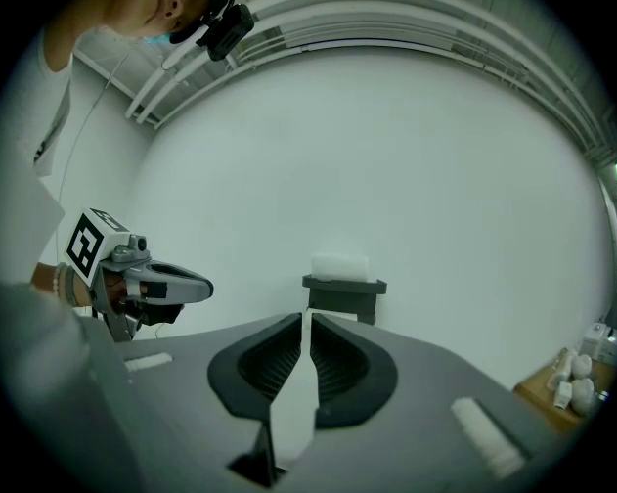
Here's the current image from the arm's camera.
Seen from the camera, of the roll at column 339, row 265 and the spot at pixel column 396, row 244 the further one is the spot at pixel column 396, row 244.
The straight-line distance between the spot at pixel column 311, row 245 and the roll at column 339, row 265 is five inches.
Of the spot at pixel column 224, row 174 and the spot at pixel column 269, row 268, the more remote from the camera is the spot at pixel column 224, row 174.
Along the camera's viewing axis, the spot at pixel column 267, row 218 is seventeen inches out.
